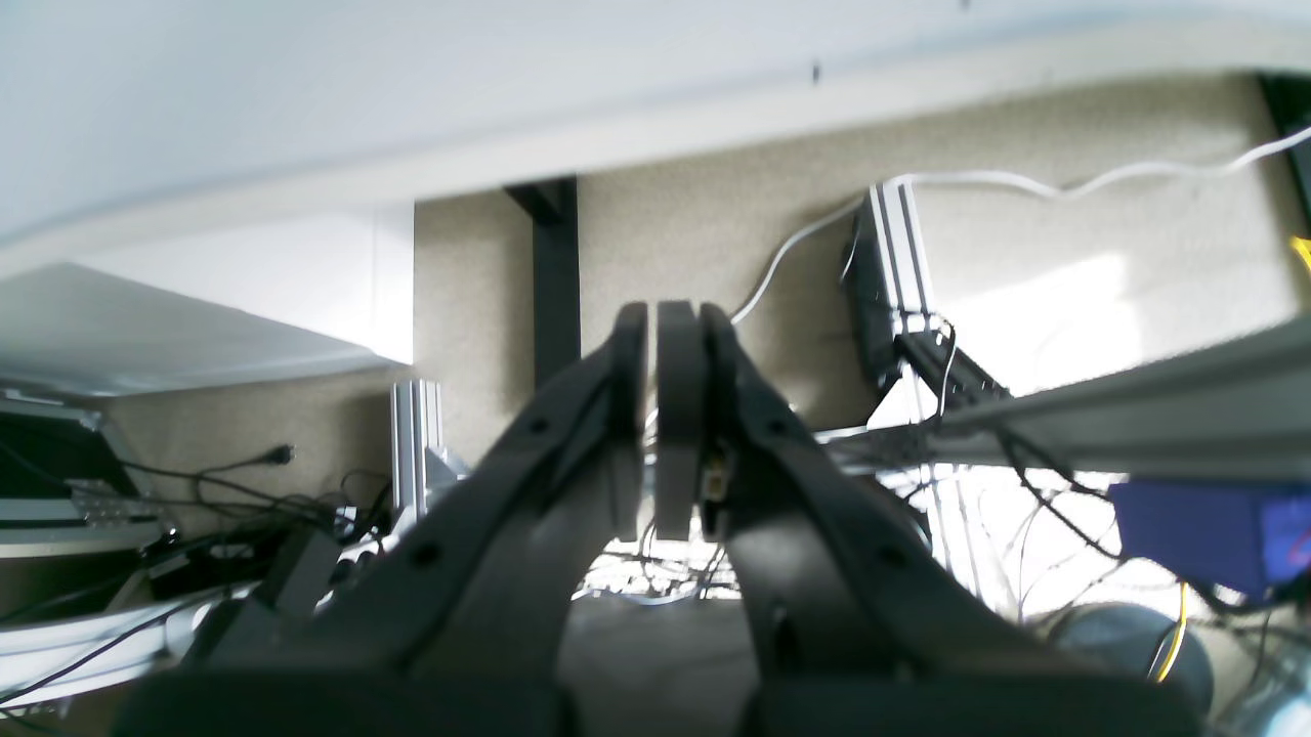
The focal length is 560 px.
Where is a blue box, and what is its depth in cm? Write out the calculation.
Position in the image: (1209, 533)
Endpoints: (1207, 583), (1211, 482)
Size in the image = sqrt((1211 - 1207)^2 + (583 - 482)^2) = 101 px
Actual size ≈ 4.4 cm
Distance from the camera = focal length * actual size / size in the image = 560 * 4.4 / 101 = 24.4 cm
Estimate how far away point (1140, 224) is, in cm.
80.1
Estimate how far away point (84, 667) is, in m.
0.471
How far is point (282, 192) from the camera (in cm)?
17.2
